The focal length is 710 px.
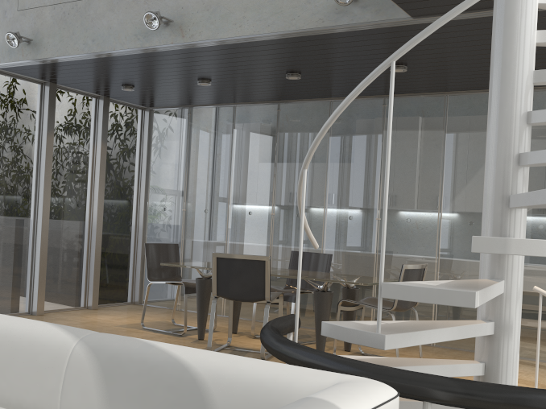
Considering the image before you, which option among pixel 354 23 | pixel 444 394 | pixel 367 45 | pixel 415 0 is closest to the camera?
pixel 444 394

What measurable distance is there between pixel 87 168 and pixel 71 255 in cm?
111

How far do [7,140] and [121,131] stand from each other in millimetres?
1901

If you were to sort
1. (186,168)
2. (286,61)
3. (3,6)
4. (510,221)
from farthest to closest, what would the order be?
(186,168)
(3,6)
(286,61)
(510,221)

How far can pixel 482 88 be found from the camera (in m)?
7.46

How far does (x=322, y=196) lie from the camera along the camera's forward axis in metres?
8.42

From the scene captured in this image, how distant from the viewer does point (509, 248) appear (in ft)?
8.49

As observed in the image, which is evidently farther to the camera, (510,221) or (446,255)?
(446,255)

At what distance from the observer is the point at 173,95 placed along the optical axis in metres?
8.61

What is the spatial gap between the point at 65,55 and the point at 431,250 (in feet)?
14.0

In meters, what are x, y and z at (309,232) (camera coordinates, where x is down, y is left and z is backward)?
(0.15, -0.20, -3.89)

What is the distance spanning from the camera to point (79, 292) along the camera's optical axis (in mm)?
8776

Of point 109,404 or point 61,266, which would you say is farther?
point 61,266

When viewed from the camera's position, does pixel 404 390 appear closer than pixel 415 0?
Yes

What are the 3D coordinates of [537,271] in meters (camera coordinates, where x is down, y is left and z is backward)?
(0.66, -2.59, -7.23)

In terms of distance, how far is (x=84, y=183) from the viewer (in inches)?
346

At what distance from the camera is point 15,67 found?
7.32 meters

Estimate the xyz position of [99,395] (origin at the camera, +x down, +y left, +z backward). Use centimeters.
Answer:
(73, 66, -266)

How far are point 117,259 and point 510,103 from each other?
6.83 m

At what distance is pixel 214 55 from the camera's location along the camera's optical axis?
6.47 m

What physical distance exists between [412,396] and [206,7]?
13.9ft

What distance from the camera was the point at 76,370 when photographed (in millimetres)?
2739

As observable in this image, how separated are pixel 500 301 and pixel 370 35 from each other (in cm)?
279
